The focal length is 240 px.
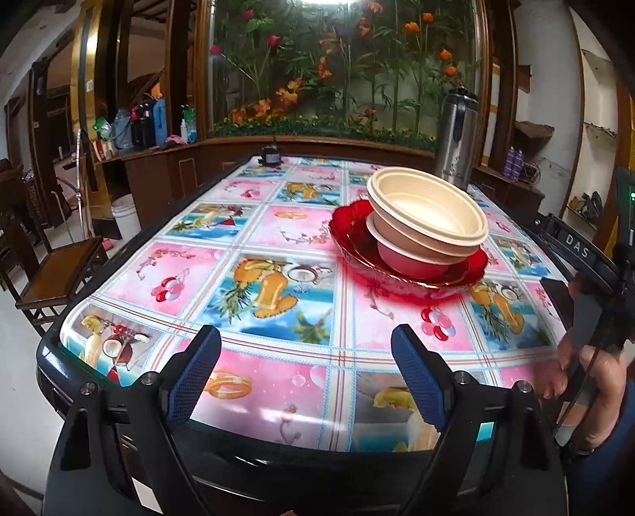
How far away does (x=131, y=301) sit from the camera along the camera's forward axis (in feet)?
0.723

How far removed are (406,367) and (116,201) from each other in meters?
2.308

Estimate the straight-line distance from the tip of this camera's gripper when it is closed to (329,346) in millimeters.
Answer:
79

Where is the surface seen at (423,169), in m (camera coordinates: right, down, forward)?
(0.720, -0.554, 1.296)

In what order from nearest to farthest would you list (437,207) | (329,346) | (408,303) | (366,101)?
(329,346) → (408,303) → (437,207) → (366,101)

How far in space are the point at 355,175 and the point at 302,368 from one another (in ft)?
1.860

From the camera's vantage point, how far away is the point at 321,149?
1327mm

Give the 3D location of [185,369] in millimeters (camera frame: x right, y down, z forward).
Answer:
(-43, 39, 74)

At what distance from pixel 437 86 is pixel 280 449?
1753 millimetres

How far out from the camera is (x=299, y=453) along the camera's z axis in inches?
4.82

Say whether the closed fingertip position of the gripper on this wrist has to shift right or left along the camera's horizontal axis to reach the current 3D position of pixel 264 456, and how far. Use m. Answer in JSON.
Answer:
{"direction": "left", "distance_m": 0.026}

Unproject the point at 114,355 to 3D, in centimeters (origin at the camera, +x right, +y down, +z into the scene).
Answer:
(-17.2, 8.6, 15.8)

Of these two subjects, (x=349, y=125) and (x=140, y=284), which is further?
(x=349, y=125)

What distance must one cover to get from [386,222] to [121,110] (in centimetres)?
203.8

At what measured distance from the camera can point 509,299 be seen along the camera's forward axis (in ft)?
0.794

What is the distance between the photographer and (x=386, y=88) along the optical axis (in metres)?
1.149

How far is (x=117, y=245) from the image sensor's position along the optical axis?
1.671m

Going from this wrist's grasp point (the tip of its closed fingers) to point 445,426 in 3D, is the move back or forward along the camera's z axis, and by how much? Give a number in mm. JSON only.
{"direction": "back", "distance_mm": 78}

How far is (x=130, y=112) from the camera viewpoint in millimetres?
1311

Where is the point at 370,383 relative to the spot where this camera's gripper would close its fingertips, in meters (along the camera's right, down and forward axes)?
(0.050, 0.059, 0.035)

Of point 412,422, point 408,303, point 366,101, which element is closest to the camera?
point 412,422

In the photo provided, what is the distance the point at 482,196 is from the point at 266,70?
1.343 meters

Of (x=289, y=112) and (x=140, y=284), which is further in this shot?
(x=289, y=112)

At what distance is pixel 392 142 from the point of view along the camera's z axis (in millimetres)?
1297

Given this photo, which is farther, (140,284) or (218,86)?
(218,86)

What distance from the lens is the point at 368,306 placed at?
0.240m

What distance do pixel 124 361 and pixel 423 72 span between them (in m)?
1.760
